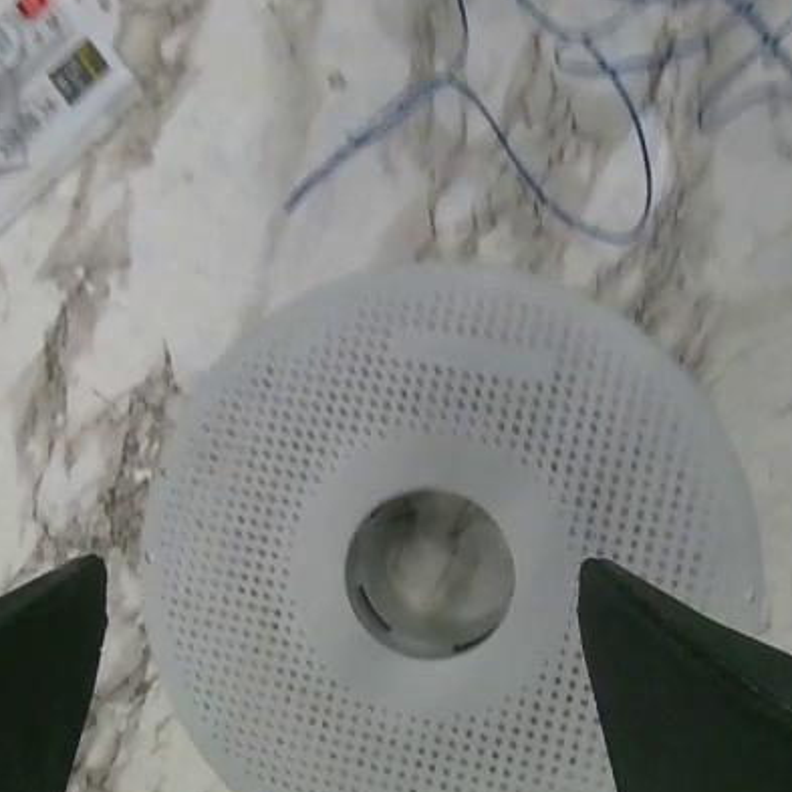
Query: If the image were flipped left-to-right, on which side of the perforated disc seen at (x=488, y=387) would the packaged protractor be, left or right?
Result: right
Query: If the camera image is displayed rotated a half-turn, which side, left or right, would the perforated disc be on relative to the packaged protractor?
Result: left
